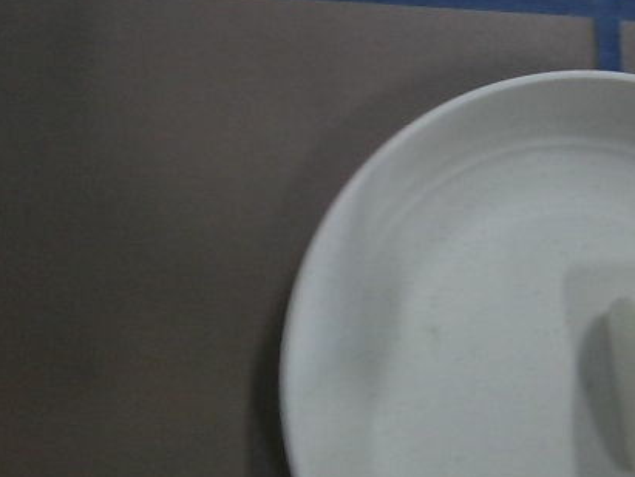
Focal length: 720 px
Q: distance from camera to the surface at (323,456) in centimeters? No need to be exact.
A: 23 cm
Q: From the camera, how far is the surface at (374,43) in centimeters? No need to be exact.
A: 25 cm
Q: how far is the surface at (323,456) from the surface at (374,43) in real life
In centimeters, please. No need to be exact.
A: 14 cm
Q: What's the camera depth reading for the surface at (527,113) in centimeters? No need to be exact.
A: 23 cm
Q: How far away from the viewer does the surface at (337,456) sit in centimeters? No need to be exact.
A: 23 cm
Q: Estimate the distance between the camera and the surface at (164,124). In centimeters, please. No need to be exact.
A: 25 cm
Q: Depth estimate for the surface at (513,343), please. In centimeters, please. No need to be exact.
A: 24 cm
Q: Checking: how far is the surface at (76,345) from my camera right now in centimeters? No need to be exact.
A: 24 cm
